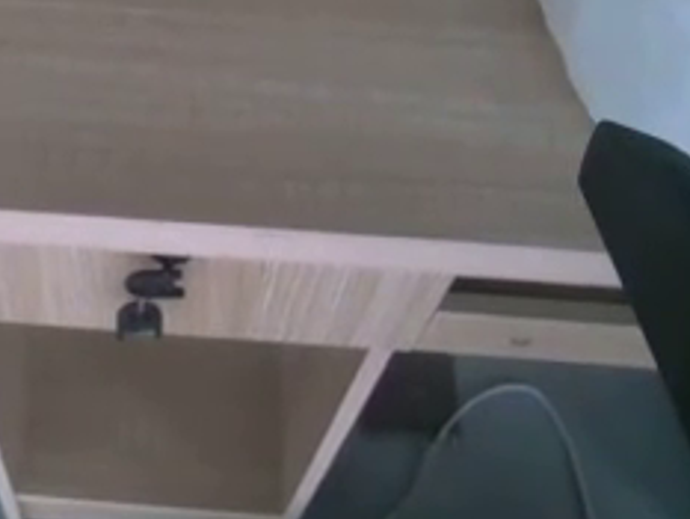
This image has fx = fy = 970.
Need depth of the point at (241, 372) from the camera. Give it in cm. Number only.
106.2

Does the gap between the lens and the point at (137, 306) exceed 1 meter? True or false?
false

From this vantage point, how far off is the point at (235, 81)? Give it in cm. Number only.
48.8

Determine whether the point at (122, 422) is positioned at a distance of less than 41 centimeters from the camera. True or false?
false

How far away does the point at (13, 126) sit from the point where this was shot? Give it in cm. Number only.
44.5

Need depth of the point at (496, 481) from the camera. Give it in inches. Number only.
46.9

